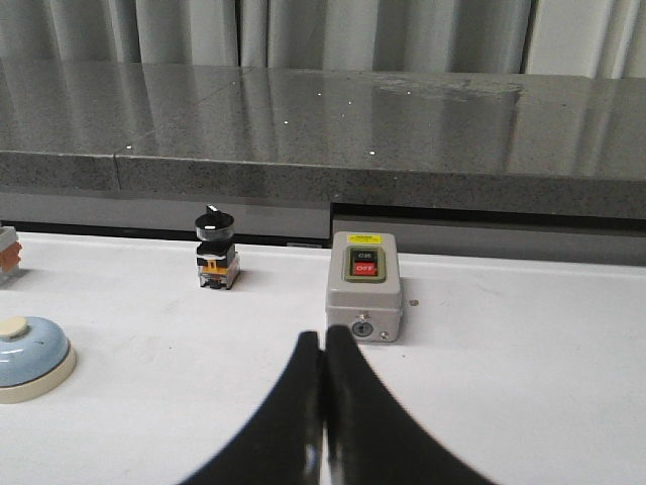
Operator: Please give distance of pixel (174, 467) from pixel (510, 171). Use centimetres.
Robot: 38.3 centimeters
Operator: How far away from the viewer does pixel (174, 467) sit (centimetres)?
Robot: 29.6 centimeters
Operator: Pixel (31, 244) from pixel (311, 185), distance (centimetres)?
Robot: 30.9 centimeters
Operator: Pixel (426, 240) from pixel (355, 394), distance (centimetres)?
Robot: 46.0 centimeters
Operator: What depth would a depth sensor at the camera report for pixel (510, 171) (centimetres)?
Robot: 48.3 centimeters
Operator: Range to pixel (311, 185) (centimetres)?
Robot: 49.9 centimeters
